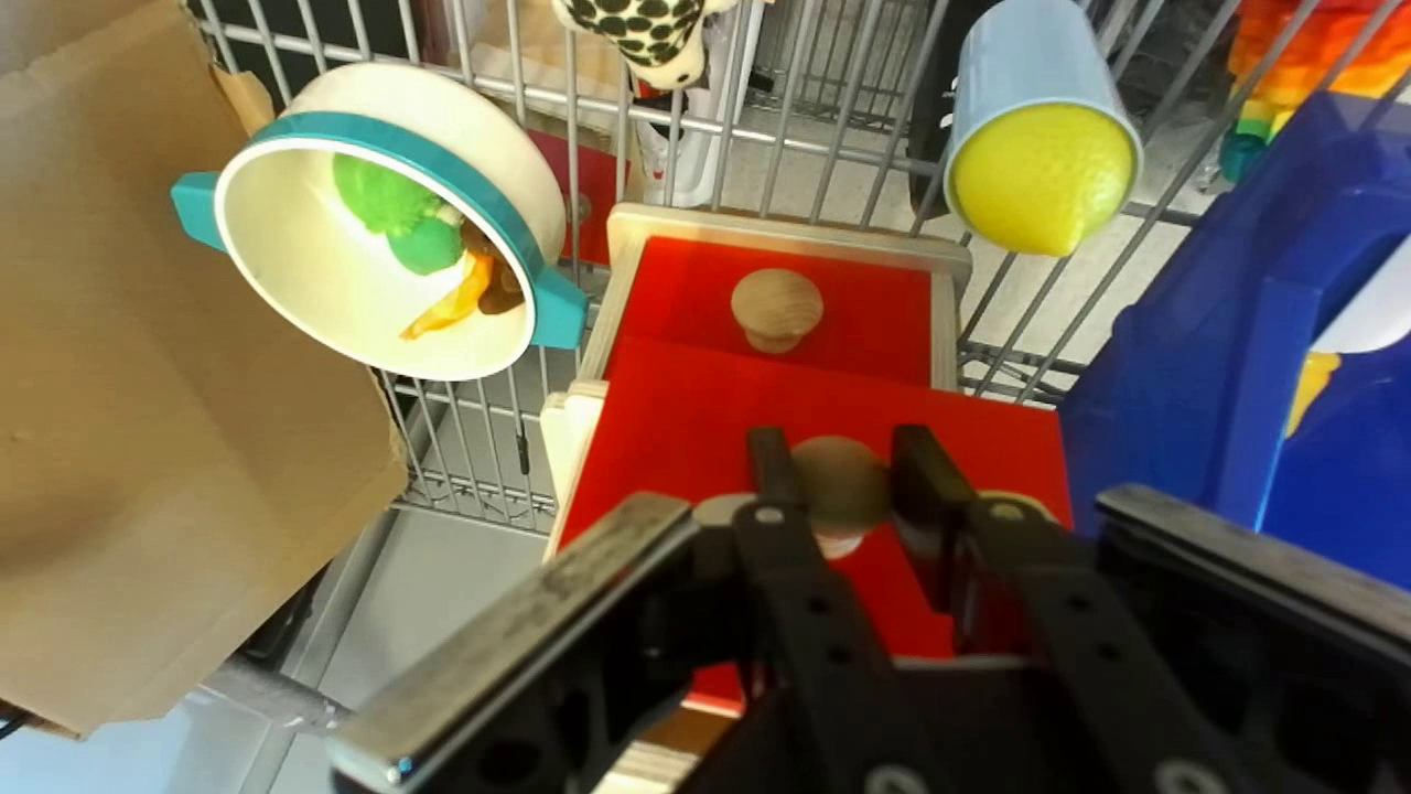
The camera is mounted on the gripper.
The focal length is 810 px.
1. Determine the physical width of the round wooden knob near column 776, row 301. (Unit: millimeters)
31 mm
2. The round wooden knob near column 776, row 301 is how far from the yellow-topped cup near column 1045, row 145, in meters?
0.113 m
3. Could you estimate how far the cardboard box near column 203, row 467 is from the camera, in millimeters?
397 mm
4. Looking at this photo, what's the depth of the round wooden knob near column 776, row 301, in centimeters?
29.1 cm
